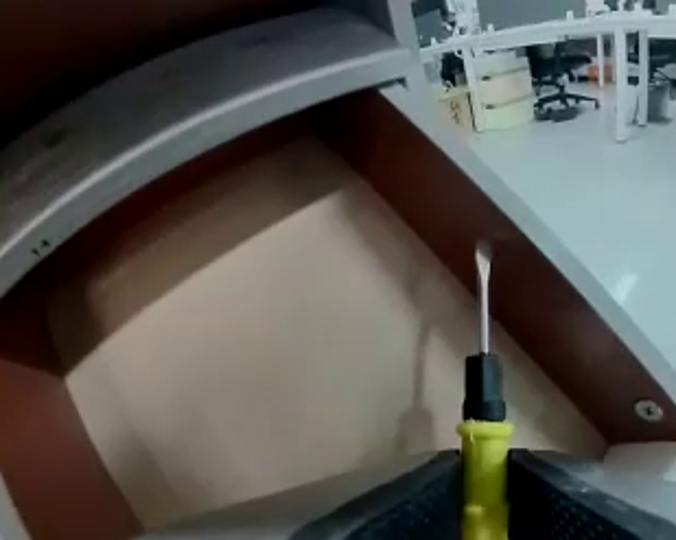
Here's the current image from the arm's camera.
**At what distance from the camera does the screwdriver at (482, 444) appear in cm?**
about 8.9 cm

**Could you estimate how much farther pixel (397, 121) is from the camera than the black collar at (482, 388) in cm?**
about 2.8 cm

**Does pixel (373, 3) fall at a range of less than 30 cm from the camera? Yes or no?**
yes

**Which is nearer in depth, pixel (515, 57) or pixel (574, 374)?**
pixel (574, 374)

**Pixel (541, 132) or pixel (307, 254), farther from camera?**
pixel (541, 132)

